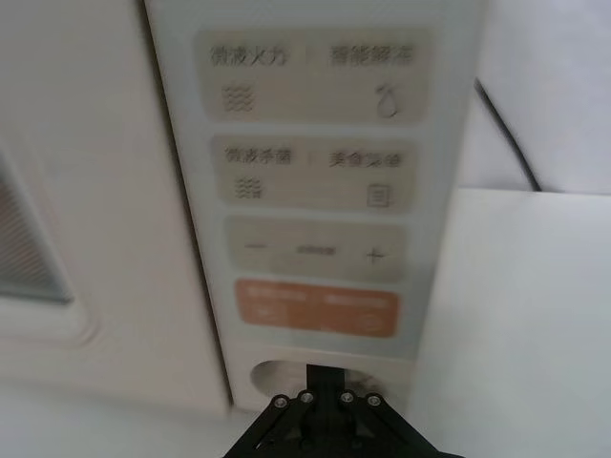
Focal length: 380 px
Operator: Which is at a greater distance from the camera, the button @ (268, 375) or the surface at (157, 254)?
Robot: The button @ (268, 375), I'd say.
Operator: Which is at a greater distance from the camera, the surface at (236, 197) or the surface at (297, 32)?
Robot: The surface at (236, 197), I'd say.
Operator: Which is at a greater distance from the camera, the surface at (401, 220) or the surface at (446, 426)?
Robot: The surface at (446, 426), I'd say.
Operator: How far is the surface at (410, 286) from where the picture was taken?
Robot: About 12.4 cm.
